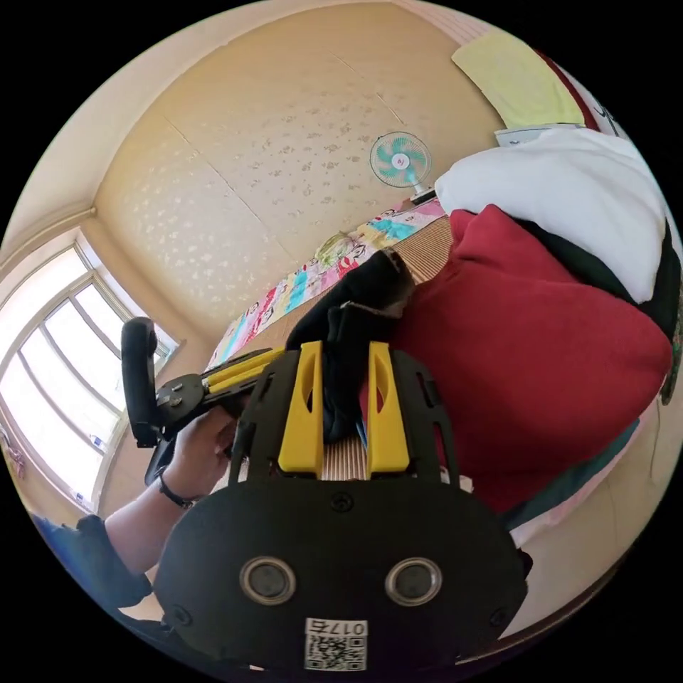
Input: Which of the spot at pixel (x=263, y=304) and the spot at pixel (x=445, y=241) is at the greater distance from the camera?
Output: That would be the spot at pixel (x=263, y=304).
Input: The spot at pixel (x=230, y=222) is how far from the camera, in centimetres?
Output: It's about 132 centimeters away.
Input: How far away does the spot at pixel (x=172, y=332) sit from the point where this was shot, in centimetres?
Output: That's 165 centimeters.
